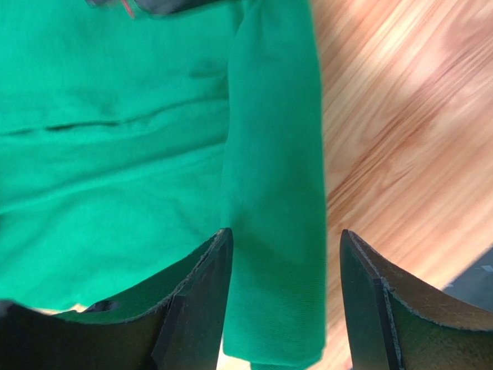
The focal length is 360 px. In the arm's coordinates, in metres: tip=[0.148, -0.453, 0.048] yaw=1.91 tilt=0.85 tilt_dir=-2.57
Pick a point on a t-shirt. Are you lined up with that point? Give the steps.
T-shirt: pixel (94, 158)
Going straight down, the gripper lands at: (289, 238)
Gap right in the picture ≈ -0.119 m
Gap up in the picture ≈ 0.036 m
Picture right, in the arm's axes = (cos(yaw), sin(yaw)) = (cos(1.91), sin(1.91)) = (-0.333, 0.943)
Picture up, in the arm's axes = (-sin(yaw), cos(yaw)) = (-0.943, -0.333)
Move = gap right × picture right + gap up × picture up = -0.119 × (-0.333, 0.943) + 0.036 × (-0.943, -0.333) = (0.006, -0.124) m
Goal = tip + move = (0.148, -0.453) + (0.006, -0.124) = (0.154, -0.577) m
Length of the move = √(0.006² + (-0.124)²) = 0.124 m
Lined up (within 0.02 m)? 0.124 ≥ 0.02, so no
